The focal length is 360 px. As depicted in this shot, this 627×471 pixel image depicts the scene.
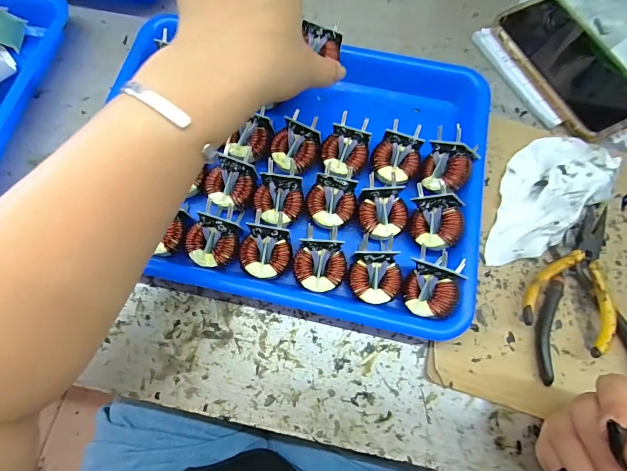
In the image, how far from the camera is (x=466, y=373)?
0.272 m

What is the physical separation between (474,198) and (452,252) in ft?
0.163

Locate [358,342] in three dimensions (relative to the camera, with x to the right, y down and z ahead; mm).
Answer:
(35, 85, 280)

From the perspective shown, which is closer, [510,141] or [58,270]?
[58,270]

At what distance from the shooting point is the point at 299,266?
276 millimetres

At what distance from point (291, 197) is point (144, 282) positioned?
139 millimetres

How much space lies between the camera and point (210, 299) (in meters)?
0.289

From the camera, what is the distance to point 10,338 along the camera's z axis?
0.165 metres

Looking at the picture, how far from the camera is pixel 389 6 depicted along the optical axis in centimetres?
40.6

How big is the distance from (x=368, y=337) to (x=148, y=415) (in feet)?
0.771

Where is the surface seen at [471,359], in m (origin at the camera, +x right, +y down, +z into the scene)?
(0.122, 0.096, 0.276)

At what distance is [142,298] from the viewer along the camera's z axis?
11.27 inches

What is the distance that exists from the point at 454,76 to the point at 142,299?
1.108ft

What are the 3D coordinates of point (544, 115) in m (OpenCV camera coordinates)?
(0.225, -0.117, 0.353)

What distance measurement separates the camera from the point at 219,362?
0.272 meters

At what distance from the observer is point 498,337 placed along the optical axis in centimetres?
28.2

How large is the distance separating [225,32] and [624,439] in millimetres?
278

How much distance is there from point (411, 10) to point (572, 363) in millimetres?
382

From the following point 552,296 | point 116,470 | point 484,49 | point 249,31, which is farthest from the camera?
point 484,49

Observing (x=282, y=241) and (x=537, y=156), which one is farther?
(x=537, y=156)

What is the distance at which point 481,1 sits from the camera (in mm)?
408

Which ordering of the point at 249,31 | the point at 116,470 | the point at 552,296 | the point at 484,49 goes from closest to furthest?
1. the point at 249,31
2. the point at 552,296
3. the point at 116,470
4. the point at 484,49

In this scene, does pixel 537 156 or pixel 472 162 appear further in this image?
pixel 537 156
